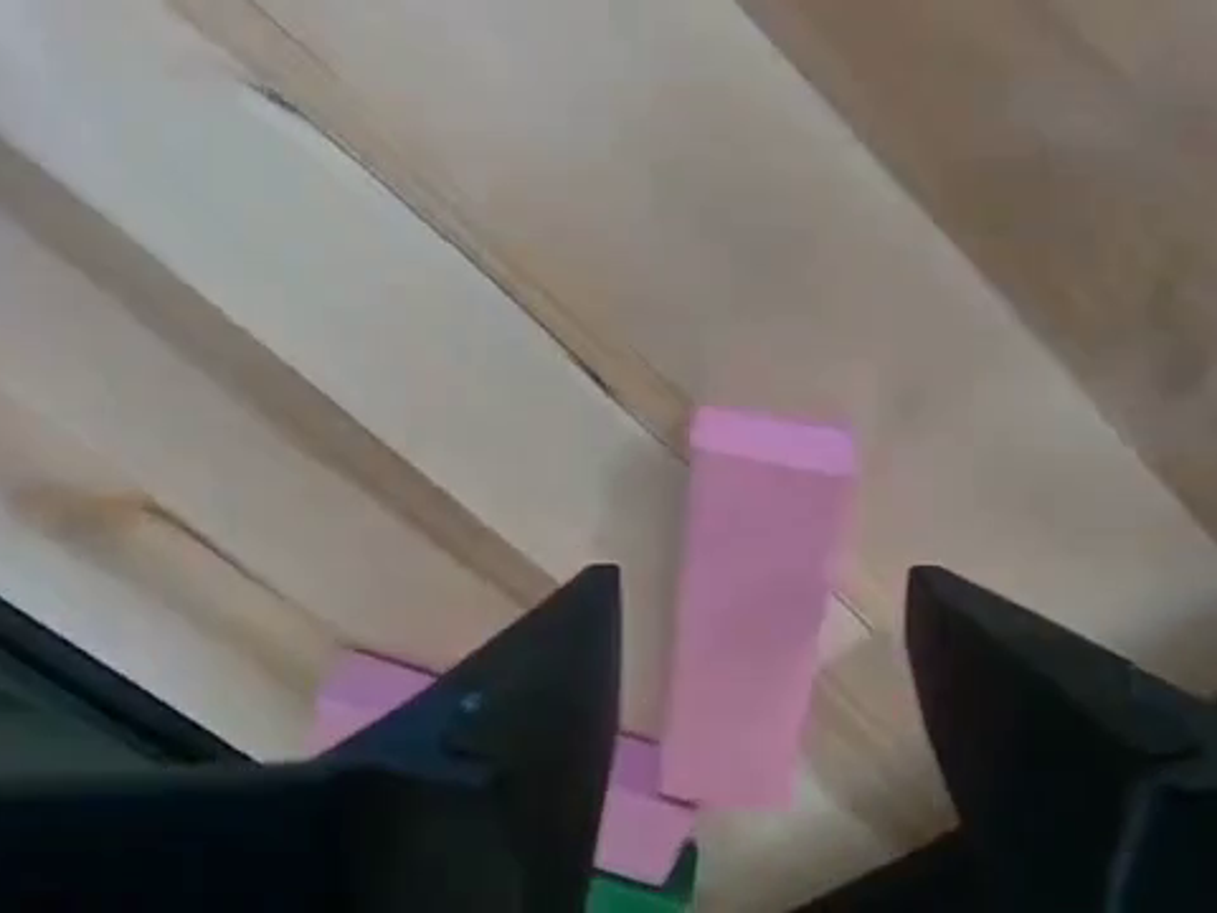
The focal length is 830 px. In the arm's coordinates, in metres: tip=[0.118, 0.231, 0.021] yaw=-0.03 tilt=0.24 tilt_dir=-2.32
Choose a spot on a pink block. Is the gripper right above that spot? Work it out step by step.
Pink block: at (749, 609)
Going straight down, the gripper lands at: (794, 515)
Gap right in the image: about -0.006 m
Gap up in the image: about -0.018 m
Image right, in the arm's axes = (cos(yaw), sin(yaw)) = (cos(-0.03), sin(-0.03)) = (1.000, -0.030)
Image up, in the arm's axes = (-sin(yaw), cos(yaw)) = (0.030, 1.000)
Move = gap right * image right + gap up * image up = -0.006 * (1.000, -0.030) + (-0.018) * (0.030, 1.000) = (-0.007, -0.018) m
New position = tip + move = (0.118, 0.231) + (-0.007, -0.018) = (0.111, 0.213) m
Length of the move = sqrt((-0.007)^2 + (-0.018)^2) = 0.019 m
Lined up (within 0.02 m)? 0.019 < 0.02, so yes
